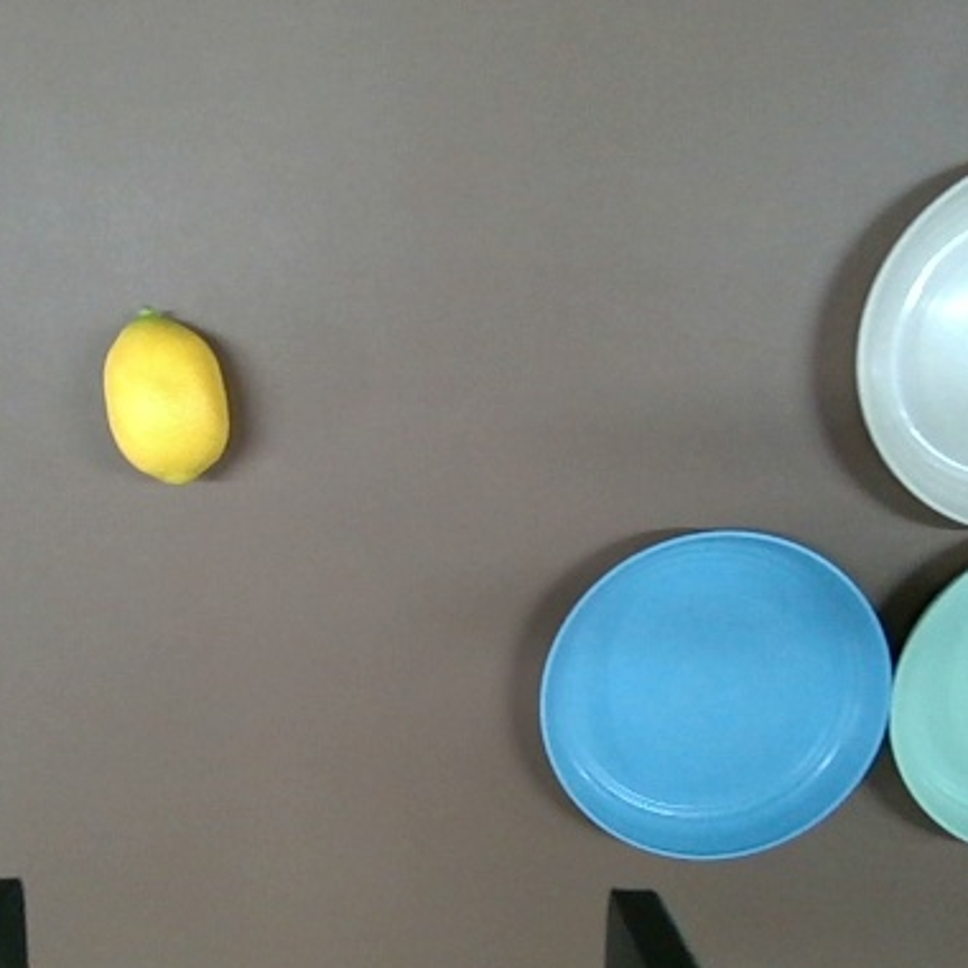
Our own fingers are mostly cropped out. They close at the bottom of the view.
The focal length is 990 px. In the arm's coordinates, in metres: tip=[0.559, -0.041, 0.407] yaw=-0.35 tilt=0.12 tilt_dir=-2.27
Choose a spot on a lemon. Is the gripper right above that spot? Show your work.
Lemon: at (164, 385)
Going straight down, the gripper lands at: (390, 530)
Error right in the picture ≈ -0.111 m
Error up in the picture ≈ 0.085 m
Picture right, in the arm's axes = (cos(yaw), sin(yaw)) = (cos(-0.35), sin(-0.35)) = (0.939, -0.343)
Picture up, in the arm's axes = (-sin(yaw), cos(yaw)) = (0.343, 0.939)
Move = error right × picture right + error up × picture up = -0.111 × (0.939, -0.343) + 0.085 × (0.343, 0.939) = (-0.075, 0.118) m
Goal = tip + move = (0.559, -0.041) + (-0.075, 0.118) = (0.484, 0.077) m
Distance to move = √((-0.075)² + 0.118²) = 0.140 m
Lined up (within 0.02 m)? 0.140 ≥ 0.02, so no
